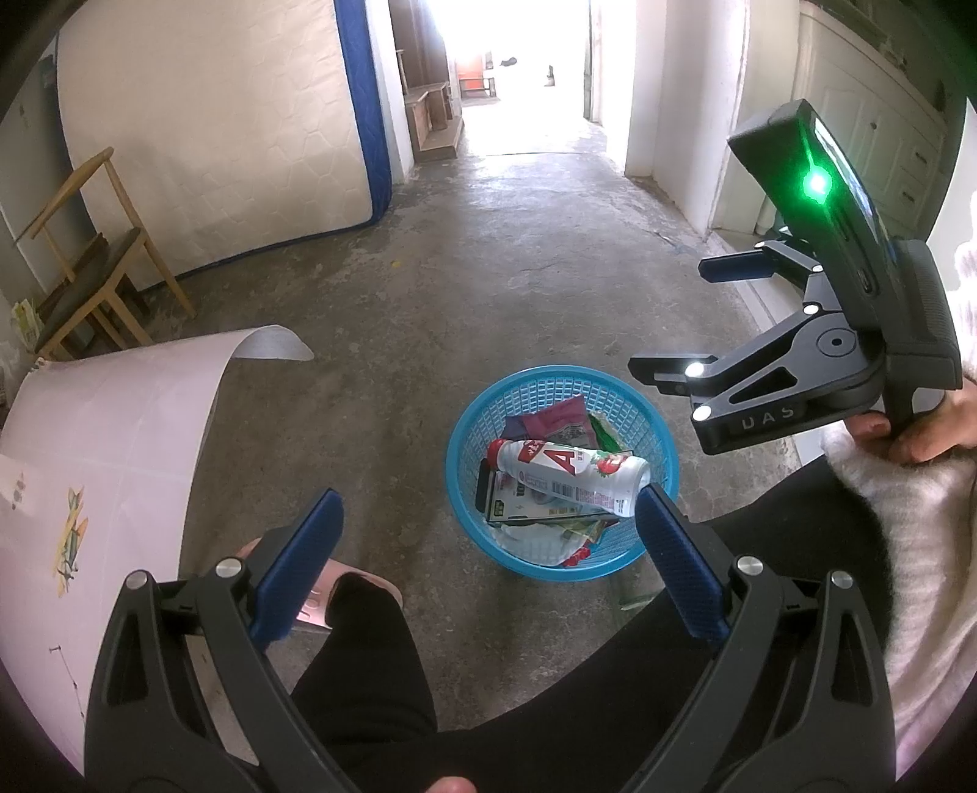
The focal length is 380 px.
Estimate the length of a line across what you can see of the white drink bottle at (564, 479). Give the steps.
Actual size ≈ 5.7 cm
Edge pixels: (559, 497), (574, 447)
Size in pixels = √((574 − 559)² + (497 − 447)²) = 52 px
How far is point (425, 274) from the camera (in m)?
0.940
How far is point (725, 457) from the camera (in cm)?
58.3
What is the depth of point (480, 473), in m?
0.460
